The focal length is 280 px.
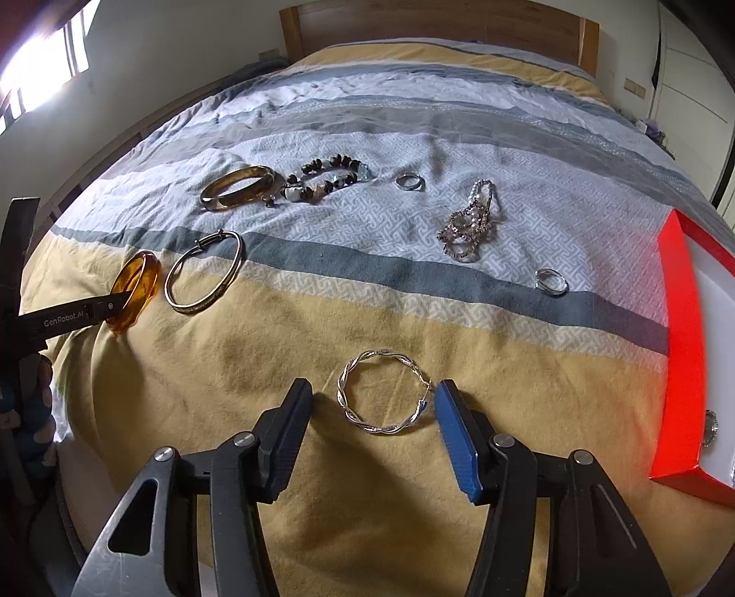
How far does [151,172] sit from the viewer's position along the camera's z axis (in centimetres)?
35.1

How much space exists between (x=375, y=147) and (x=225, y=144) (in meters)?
0.266

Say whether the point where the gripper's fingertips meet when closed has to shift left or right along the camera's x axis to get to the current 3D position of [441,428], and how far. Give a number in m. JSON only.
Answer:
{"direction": "right", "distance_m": 0.025}

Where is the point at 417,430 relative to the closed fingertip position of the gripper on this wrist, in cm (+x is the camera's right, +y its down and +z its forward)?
(1.6, 1.1, -2.3)

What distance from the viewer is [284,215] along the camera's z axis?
7.61 inches

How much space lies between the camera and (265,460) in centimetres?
6.7

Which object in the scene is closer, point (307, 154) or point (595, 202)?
point (595, 202)

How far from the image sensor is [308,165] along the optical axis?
0.741 feet

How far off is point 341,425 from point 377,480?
0.091 ft

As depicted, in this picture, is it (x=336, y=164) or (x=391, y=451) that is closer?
(x=391, y=451)

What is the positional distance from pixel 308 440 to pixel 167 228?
0.240m

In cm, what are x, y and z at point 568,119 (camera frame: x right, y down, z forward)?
(38.3, -38.1, 35.7)

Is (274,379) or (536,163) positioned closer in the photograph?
(274,379)

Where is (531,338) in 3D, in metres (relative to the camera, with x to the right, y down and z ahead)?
(0.075, 0.012, 0.121)

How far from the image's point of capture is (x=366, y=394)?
11.8 centimetres

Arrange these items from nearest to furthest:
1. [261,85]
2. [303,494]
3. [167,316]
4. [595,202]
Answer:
1. [303,494]
2. [167,316]
3. [595,202]
4. [261,85]

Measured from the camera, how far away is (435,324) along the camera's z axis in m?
0.132

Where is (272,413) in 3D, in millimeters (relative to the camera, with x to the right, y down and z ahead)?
(-35, 35, 89)

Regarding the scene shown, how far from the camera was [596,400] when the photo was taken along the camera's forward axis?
0.098 m

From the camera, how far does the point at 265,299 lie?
0.151 meters

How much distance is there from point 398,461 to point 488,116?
42.8cm

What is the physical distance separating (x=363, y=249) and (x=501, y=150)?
0.644 ft

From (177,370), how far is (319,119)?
1.214 ft

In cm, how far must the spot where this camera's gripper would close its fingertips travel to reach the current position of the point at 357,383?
1.3

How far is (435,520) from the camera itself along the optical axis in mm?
84

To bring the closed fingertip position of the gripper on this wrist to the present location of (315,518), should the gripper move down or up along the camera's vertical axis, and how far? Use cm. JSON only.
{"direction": "down", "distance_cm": 4.2}

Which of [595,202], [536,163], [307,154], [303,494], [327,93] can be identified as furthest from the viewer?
[327,93]
